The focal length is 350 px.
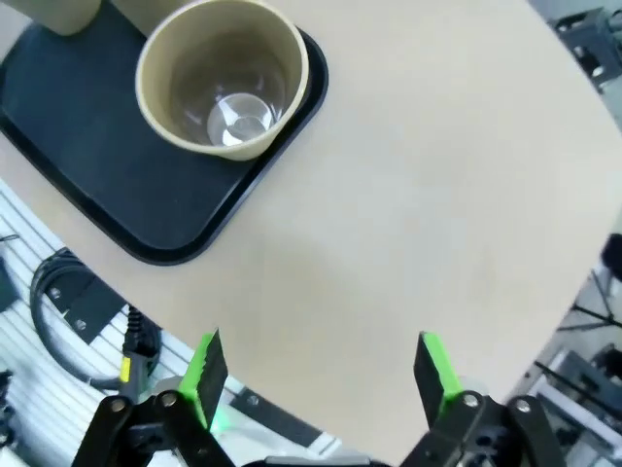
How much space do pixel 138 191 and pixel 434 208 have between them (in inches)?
11.71

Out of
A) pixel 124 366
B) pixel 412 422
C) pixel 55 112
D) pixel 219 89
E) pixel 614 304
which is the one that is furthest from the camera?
pixel 614 304

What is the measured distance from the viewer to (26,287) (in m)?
0.432

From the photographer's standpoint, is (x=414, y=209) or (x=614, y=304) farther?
(x=614, y=304)

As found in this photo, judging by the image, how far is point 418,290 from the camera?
0.361 metres

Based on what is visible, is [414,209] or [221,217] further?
[414,209]

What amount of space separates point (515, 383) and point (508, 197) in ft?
0.846

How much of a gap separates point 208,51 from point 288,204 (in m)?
0.165

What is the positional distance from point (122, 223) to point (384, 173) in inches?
10.30

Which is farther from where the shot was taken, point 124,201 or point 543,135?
point 543,135

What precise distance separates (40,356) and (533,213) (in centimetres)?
77.3

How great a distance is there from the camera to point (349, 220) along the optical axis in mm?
341

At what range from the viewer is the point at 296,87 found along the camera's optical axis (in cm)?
17.2

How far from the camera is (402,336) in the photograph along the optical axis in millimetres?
367

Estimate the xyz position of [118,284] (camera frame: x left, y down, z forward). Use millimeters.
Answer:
(195, 43, 317)

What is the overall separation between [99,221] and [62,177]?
0.219 feet

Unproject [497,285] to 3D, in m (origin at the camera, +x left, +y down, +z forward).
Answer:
(-0.219, 0.052, 0.376)

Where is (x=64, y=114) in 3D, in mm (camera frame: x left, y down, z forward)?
(255, -131, 284)

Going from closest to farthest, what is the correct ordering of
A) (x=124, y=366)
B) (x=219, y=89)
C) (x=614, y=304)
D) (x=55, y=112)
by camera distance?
1. (x=219, y=89)
2. (x=55, y=112)
3. (x=124, y=366)
4. (x=614, y=304)

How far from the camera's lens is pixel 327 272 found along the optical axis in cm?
34.5

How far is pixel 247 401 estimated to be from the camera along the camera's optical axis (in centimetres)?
51.5

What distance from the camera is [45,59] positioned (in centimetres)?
27.0

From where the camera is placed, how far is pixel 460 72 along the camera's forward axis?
1.096ft
